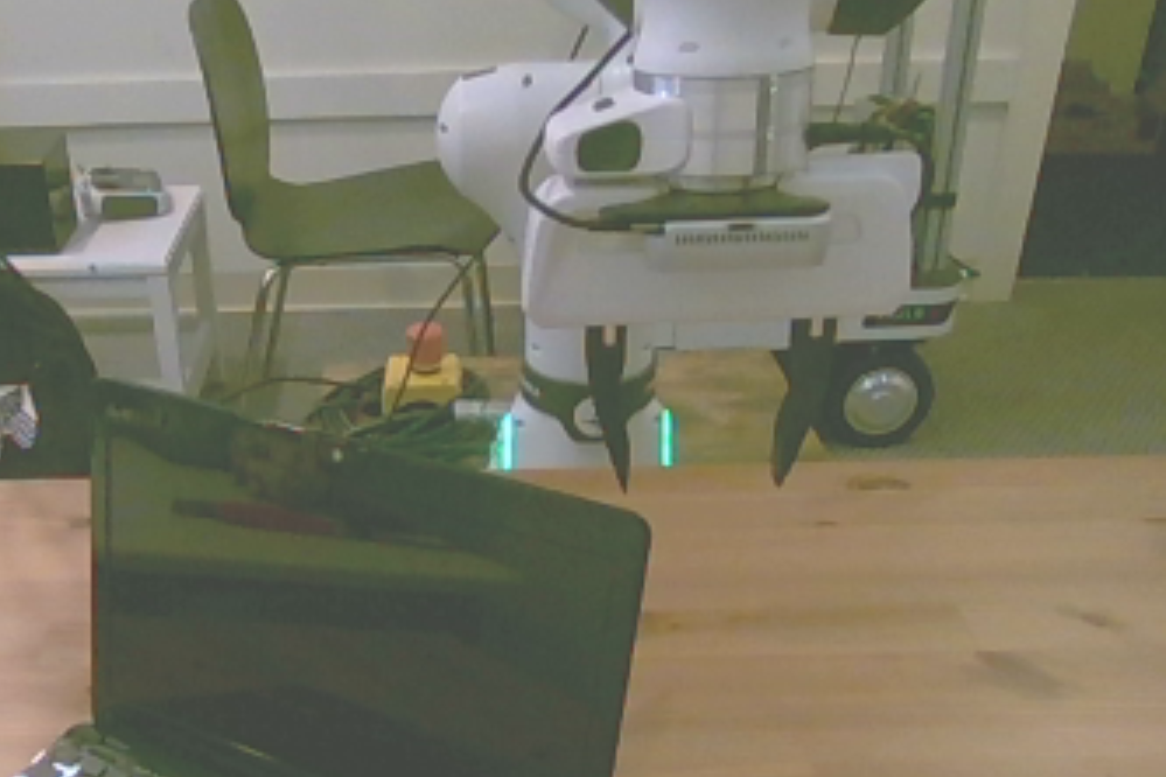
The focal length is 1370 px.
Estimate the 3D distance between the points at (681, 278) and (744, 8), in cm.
13.2
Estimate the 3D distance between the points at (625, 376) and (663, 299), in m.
0.047
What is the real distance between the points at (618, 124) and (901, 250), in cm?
15.9
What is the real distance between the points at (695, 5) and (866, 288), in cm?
17.0
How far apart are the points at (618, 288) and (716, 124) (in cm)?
9.6
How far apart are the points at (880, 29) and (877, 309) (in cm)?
15.0
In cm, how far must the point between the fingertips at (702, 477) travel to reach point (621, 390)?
7.5
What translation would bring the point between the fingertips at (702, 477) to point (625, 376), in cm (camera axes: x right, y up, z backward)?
-4.9, 5.1, 3.7
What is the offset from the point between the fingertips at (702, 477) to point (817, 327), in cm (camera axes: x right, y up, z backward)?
4.8, 7.4, 5.5
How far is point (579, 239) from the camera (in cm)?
69.4
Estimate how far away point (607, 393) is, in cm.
73.7
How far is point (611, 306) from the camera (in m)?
0.707
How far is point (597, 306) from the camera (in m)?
0.707
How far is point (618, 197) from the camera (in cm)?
67.1
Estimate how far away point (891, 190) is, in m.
0.673
